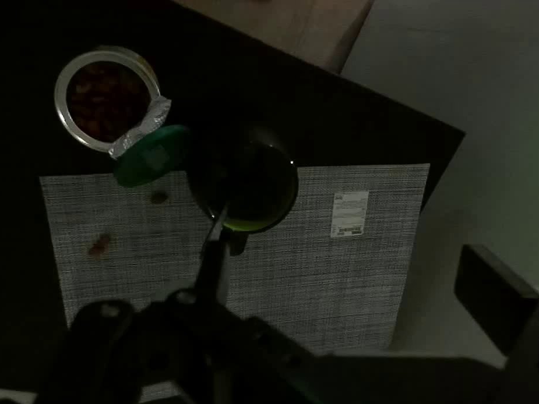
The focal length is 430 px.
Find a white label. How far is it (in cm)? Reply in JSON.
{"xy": [349, 213], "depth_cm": 53.7}
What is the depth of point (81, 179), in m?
0.448
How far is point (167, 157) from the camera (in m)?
0.436
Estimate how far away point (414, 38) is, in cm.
85.2
